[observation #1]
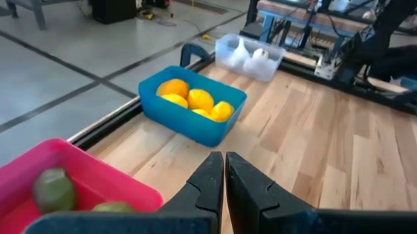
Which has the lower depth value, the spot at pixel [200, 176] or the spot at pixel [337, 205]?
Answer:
spot at pixel [200, 176]
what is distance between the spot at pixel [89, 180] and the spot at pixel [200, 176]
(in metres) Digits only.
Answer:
0.30
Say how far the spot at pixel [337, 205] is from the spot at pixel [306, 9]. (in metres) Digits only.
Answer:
1.52
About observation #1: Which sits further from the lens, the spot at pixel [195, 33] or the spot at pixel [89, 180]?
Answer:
spot at pixel [195, 33]
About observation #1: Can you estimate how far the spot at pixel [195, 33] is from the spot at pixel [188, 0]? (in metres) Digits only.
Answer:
1.87
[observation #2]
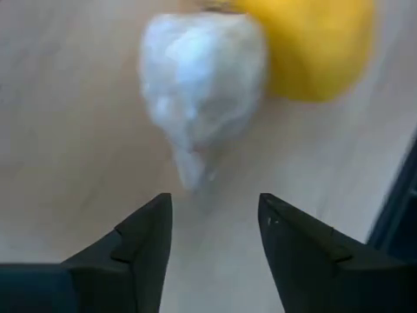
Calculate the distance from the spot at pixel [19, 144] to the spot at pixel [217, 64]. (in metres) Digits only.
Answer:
0.07
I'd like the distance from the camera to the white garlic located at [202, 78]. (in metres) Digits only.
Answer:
0.09
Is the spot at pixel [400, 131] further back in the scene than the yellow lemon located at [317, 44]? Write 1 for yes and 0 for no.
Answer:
1
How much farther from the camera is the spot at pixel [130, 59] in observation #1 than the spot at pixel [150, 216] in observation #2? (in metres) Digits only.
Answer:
2.53
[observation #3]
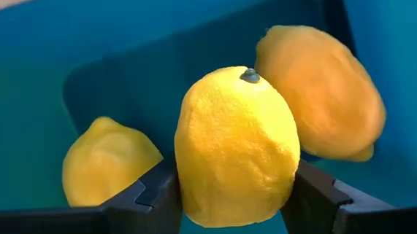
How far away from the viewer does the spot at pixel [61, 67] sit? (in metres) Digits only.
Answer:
0.13
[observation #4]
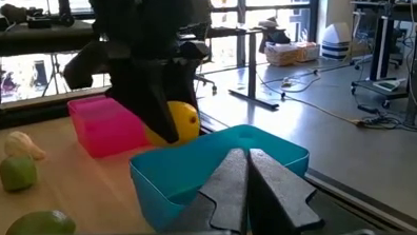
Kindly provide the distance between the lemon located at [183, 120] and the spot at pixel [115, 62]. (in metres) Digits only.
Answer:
0.09
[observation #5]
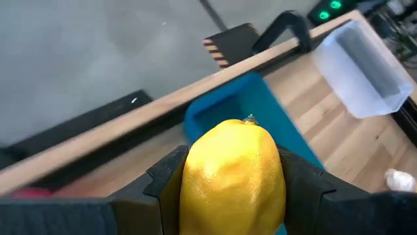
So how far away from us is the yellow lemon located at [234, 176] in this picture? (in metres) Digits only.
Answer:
0.07
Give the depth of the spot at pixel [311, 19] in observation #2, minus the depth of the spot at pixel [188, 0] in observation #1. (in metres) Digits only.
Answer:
-4.85
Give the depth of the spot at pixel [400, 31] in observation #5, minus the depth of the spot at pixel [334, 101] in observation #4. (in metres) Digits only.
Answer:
-1.76
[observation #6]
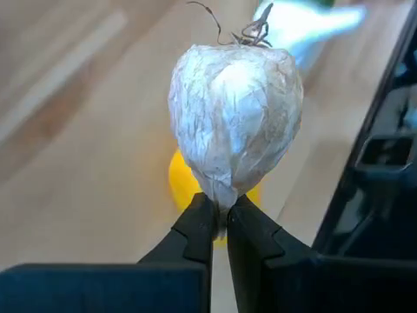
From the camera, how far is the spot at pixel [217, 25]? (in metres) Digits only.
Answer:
0.21
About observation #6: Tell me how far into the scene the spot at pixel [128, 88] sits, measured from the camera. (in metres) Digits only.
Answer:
0.17
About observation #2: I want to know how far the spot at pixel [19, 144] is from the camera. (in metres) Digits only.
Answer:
0.09
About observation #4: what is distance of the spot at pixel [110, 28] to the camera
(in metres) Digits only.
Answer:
0.34
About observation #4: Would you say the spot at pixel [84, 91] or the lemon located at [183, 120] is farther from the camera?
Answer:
spot at pixel [84, 91]
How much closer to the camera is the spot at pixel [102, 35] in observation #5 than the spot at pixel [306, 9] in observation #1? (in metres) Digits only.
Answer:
0.48
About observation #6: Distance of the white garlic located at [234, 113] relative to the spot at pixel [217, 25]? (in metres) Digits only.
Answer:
0.16
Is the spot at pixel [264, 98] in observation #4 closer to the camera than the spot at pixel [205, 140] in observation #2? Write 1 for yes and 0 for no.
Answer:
0
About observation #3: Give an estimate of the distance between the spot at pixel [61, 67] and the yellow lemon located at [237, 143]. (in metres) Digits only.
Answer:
0.11
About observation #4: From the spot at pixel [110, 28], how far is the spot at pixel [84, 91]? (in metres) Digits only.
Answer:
0.59
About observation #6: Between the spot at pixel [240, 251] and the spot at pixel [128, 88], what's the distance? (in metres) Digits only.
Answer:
0.13
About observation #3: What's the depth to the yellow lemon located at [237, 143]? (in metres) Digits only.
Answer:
0.08
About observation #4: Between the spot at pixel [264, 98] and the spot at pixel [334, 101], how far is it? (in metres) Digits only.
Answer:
0.74
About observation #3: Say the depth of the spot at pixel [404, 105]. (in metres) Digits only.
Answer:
0.11
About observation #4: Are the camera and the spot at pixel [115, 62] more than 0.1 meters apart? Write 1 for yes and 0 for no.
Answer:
1
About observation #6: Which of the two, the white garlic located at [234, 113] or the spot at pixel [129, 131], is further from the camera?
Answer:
spot at pixel [129, 131]
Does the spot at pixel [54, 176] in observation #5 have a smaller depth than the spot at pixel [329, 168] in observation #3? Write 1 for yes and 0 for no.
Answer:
0
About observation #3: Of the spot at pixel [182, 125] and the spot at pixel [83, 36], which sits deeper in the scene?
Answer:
spot at pixel [83, 36]
